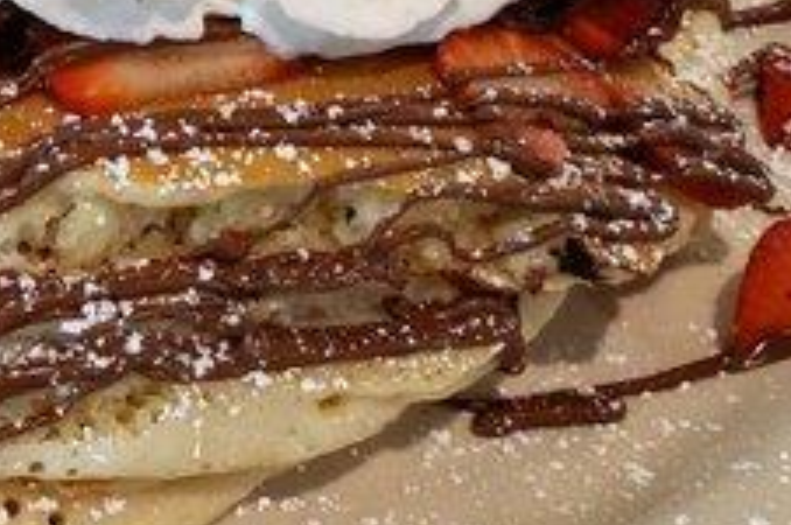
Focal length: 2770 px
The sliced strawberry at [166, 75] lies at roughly 41.4cm from the camera.
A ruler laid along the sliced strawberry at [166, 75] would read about 3.6cm.
